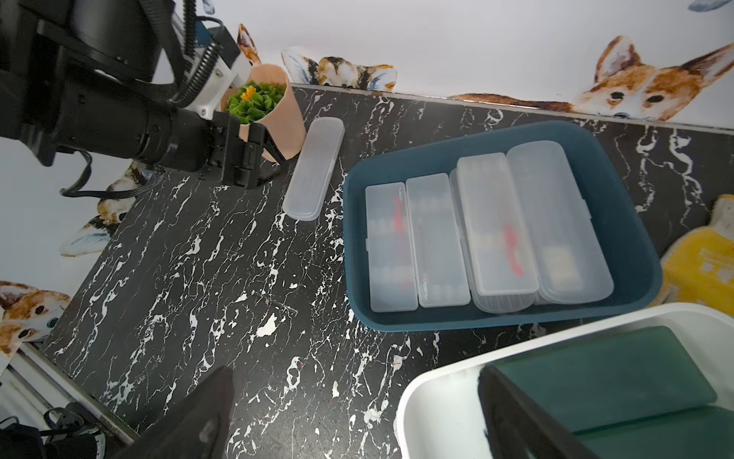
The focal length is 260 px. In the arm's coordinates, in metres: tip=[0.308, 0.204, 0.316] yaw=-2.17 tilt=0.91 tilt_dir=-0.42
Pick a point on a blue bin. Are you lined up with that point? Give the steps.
Blue bin: pixel (630, 254)
Spot straight below the gripper: (405, 363)
Error right in the image ~ 0.263 m
Error up in the image ~ 0.108 m
Image right, in the arm's axes = (cos(yaw), sin(yaw)) = (cos(-2.17), sin(-2.17)) = (-0.564, -0.826)
Image up, in the arm's axes = (-sin(yaw), cos(yaw)) = (0.826, -0.564)
Move = error right * image right + error up * image up = 0.263 * (-0.564, -0.826) + 0.108 * (0.826, -0.564) = (-0.059, -0.278) m
Target = tip + move = (0.308, 0.204) + (-0.059, -0.278) = (0.249, -0.074) m
Distance to move = sqrt((-0.059)**2 + (-0.278)**2) = 0.284 m
Lined up (within 0.02 m)? 0.284 >= 0.02, so no
